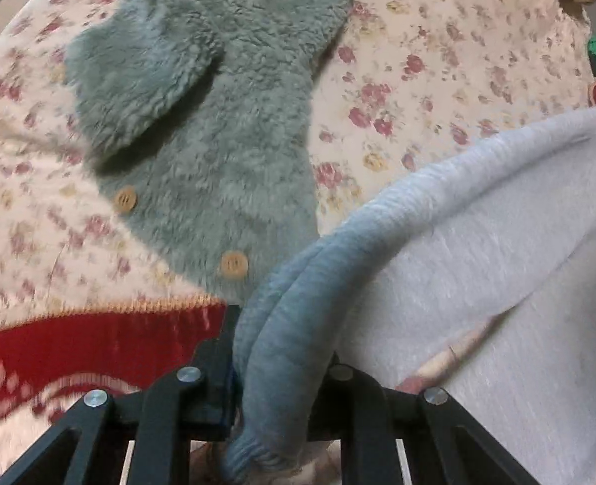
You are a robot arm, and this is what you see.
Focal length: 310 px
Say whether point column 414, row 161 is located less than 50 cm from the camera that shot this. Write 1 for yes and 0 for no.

1

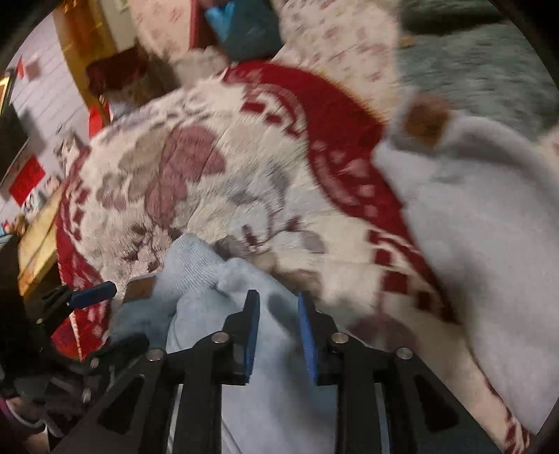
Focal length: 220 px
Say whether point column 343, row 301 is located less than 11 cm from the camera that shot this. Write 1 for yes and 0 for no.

0

